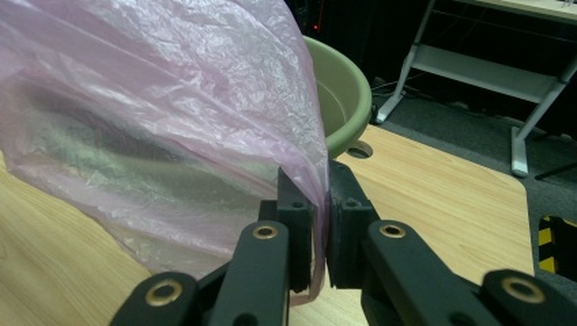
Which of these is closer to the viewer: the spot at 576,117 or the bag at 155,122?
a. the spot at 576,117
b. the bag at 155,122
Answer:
b.
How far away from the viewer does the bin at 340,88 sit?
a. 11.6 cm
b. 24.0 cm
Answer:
b.
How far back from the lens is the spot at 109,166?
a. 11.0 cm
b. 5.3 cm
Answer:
a.
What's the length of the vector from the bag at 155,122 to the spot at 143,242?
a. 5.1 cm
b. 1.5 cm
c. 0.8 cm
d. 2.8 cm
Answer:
a.
